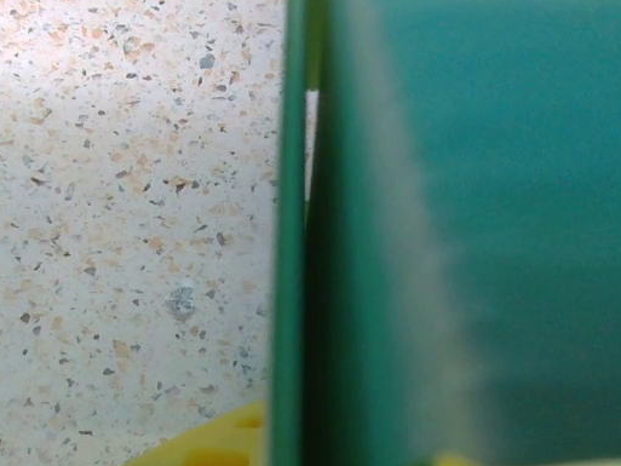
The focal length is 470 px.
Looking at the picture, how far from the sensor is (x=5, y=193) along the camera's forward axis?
12.7 centimetres

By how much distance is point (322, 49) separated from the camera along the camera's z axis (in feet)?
0.49

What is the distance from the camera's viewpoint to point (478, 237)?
0.427ft

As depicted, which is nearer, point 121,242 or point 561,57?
point 121,242

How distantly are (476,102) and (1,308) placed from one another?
0.477 feet

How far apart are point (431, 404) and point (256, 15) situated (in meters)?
0.12

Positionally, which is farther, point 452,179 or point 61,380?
point 452,179

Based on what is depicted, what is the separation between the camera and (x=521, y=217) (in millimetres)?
133

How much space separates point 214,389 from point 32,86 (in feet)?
0.33

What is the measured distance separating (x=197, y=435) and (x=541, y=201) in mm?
112

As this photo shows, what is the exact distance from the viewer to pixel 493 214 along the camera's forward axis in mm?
133

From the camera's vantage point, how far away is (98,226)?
12.5cm

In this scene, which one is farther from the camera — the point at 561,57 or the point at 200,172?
the point at 561,57

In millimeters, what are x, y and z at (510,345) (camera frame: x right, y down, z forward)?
(51, 29, 119)

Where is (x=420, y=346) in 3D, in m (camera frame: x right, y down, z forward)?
(0.028, 0.029, 0.117)

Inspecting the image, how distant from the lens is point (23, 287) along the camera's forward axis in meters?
0.12

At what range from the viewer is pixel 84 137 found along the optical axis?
132 millimetres
